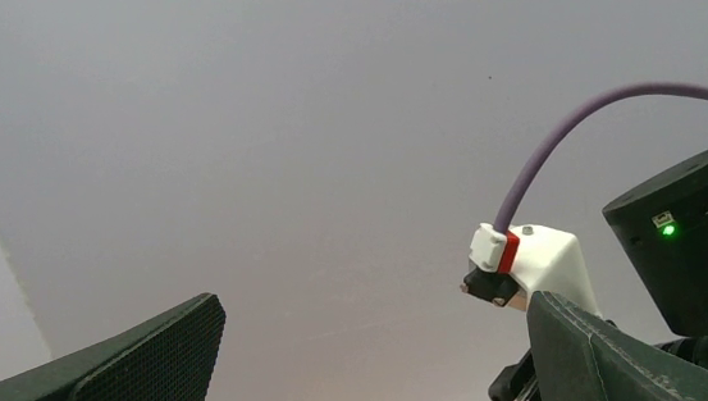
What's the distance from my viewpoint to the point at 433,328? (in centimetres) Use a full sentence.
The point at 433,328 lies at roughly 66.5cm from the camera.
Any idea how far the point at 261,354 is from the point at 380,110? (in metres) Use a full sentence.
In the real scene, the point at 261,354 and the point at 380,110 are separated by 0.321m, point to point.
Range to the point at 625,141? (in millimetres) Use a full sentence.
Measured from the camera, the point at 625,141 is 622mm away.
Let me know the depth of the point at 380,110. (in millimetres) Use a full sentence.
The depth of the point at 380,110 is 613mm.
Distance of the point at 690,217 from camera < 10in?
Yes.
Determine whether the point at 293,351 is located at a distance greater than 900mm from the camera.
No.
